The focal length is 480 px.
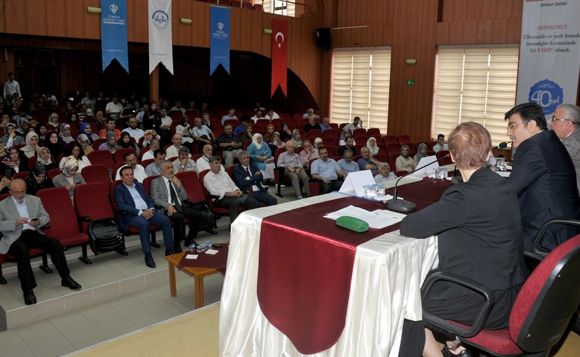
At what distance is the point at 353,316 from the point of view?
6.68 feet

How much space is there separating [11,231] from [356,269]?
384cm

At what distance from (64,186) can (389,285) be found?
470 cm

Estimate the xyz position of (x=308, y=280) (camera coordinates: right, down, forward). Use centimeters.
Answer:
(8, 47, 220)

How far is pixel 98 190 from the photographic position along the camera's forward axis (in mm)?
5413

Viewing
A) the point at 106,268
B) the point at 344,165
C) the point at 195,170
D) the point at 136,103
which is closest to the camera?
the point at 106,268

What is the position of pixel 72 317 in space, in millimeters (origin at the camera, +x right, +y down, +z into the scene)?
(-1954, 1250, 4391)

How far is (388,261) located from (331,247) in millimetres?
269

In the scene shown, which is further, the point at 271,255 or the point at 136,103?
the point at 136,103

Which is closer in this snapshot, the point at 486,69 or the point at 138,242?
the point at 138,242

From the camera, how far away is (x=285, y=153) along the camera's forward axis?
26.9 ft

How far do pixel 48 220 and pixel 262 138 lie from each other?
551cm

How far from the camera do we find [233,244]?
2.48 meters

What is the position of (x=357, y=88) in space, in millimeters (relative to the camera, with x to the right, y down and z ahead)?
(1940, -2556, 13700)

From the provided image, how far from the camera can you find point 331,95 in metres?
14.4

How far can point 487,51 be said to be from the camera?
36.1ft

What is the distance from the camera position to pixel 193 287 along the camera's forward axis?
16.6 ft

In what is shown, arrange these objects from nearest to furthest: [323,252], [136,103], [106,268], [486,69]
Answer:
[323,252], [106,268], [486,69], [136,103]

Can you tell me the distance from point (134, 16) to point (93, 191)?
20.4 ft

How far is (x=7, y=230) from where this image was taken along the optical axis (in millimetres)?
4521

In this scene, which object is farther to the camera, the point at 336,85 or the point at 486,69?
the point at 336,85

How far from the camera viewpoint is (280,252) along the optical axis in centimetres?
229

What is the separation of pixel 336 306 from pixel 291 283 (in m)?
0.27
